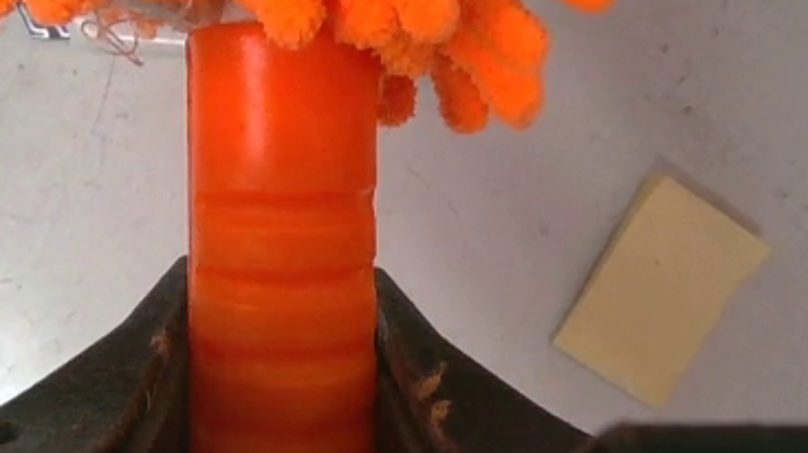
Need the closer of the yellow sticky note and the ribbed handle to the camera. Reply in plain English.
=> The yellow sticky note and the ribbed handle differ in depth, and the closer of them is the ribbed handle.
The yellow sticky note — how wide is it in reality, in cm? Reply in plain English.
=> Measured across, the yellow sticky note comes to 5.1 cm.
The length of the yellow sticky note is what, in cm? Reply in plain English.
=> End to end, the yellow sticky note spans about 7.5 cm.
